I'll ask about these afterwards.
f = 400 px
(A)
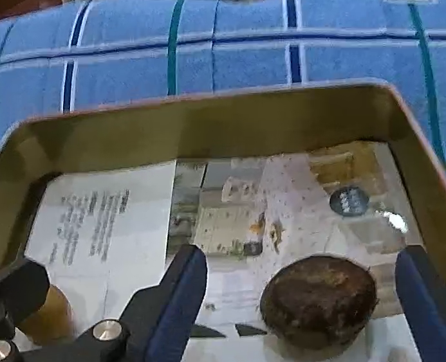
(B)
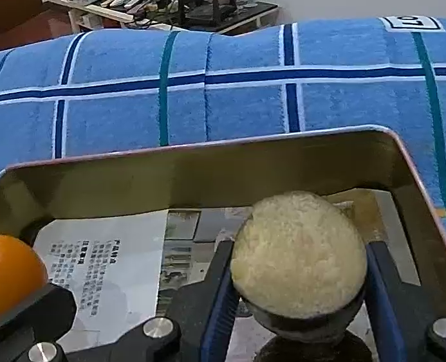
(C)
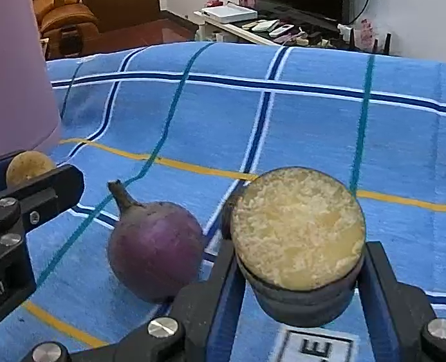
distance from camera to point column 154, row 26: 415.1 cm
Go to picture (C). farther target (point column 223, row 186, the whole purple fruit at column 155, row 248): point column 223, row 186
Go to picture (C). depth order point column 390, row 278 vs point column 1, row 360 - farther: point column 1, row 360
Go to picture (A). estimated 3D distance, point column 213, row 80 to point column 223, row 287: 12.3 cm
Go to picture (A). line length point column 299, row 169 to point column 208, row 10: 12.0 cm
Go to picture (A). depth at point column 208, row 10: 23.8 cm
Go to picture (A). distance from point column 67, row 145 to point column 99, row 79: 6.2 cm
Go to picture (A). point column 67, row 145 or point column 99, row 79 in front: point column 67, row 145
